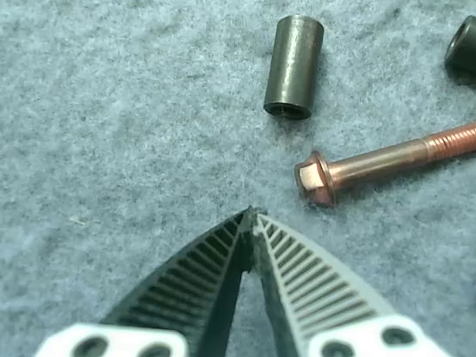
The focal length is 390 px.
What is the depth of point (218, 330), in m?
0.090
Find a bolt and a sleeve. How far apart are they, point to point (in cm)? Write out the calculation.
Bolt: at (396, 159), depth ≈ 13.3 cm
Sleeve: at (293, 66), depth ≈ 13.6 cm
Gap in the image plane ≈ 4.8 cm
Depth gap = 13.6 - 13.3 = 0.3 cm
Total distance = √(gap in the image plane² + depth gap²) = √(4.8² + 0.3²) = 4.8 cm
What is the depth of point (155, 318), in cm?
8.3
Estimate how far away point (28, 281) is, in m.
0.141
